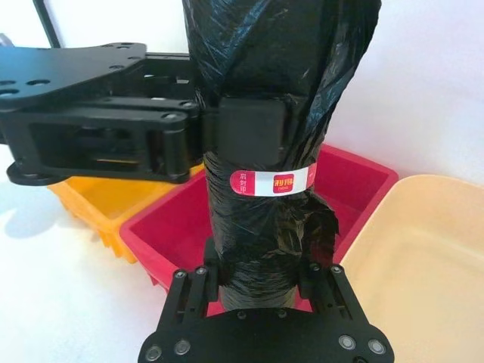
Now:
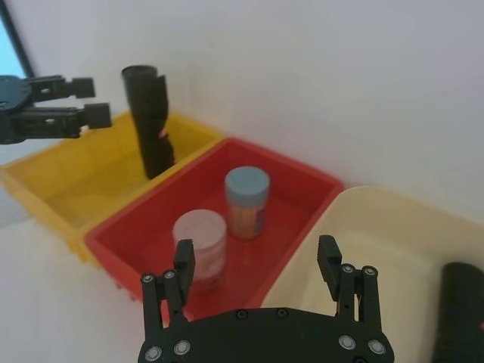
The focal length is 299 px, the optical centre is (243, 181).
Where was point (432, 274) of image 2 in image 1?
out of view
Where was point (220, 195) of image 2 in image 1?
hidden
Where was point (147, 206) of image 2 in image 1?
[184, 197]
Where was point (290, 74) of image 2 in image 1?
hidden
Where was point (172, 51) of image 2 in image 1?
hidden
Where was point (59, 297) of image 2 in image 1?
[93, 291]
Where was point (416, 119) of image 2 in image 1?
out of view
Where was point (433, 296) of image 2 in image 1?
out of view
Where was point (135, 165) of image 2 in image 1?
hidden
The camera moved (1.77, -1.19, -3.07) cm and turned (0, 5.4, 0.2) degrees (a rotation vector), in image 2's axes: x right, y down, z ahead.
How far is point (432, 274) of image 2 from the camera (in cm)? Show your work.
Same point in image 1: out of view, so can't triangulate
Depth ≈ 33.9 cm
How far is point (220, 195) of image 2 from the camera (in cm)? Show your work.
Same point in image 1: hidden, so can't triangulate
Depth ≈ 43.4 cm
